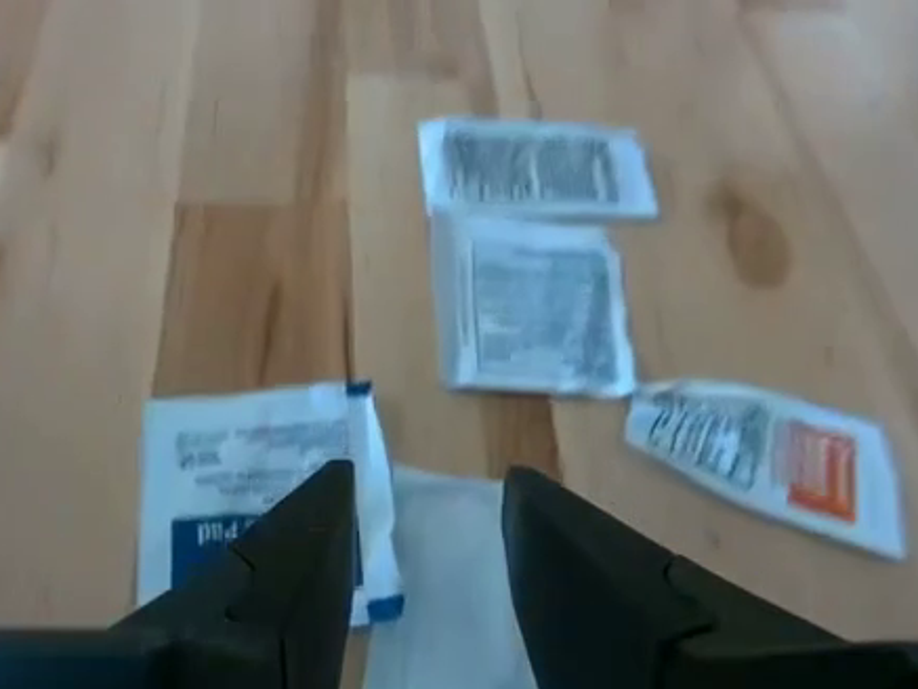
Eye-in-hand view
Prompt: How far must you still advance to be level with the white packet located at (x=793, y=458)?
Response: 4.2 centimetres

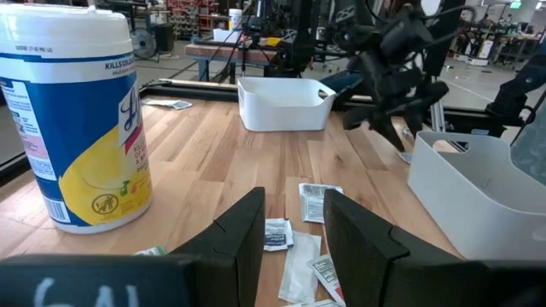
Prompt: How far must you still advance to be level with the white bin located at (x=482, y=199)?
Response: 14.4 centimetres

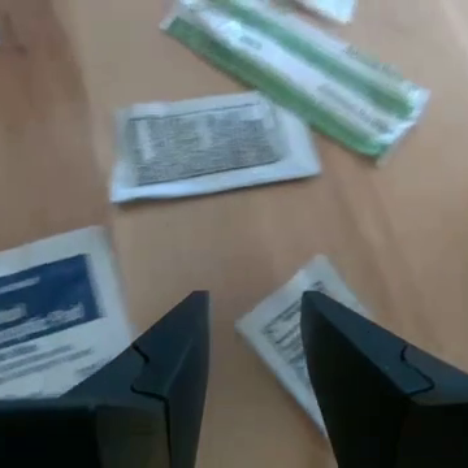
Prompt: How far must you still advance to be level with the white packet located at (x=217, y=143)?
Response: 3.8 centimetres

